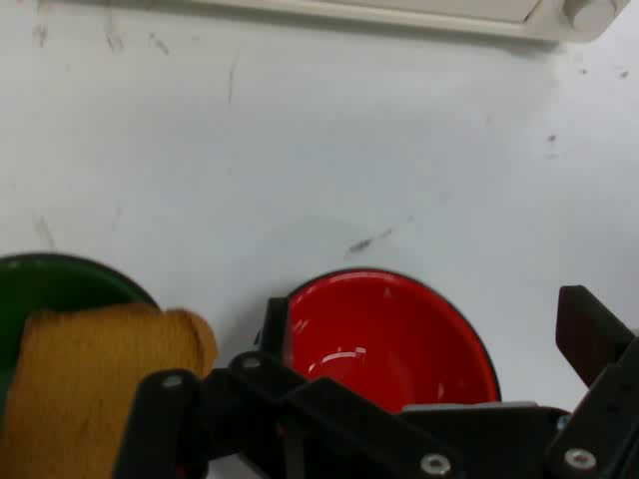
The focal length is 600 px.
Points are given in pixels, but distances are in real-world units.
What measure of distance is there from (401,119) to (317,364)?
238mm

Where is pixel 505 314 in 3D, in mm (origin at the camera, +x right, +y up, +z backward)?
(146, -60, -477)

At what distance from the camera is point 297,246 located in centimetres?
46.4

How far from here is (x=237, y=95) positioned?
51.2cm

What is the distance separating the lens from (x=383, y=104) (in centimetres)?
54.1

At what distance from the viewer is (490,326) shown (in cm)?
46.9

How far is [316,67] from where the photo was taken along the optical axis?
1.779 ft

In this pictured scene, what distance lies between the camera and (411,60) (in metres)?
0.57

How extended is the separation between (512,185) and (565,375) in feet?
0.55

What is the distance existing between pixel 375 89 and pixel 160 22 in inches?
7.74

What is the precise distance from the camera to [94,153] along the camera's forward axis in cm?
46.2

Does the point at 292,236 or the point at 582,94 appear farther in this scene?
the point at 582,94

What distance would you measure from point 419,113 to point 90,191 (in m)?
0.29

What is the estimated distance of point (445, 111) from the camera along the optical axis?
55.1cm

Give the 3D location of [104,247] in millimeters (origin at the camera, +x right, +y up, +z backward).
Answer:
(-153, -7, -432)

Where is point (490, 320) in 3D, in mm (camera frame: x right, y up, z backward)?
(133, -64, -472)

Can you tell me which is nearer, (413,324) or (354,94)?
(413,324)

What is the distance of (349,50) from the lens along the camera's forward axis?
55.9cm

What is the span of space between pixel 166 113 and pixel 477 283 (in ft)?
0.94

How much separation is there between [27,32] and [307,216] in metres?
0.27

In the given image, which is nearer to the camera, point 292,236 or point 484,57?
point 292,236
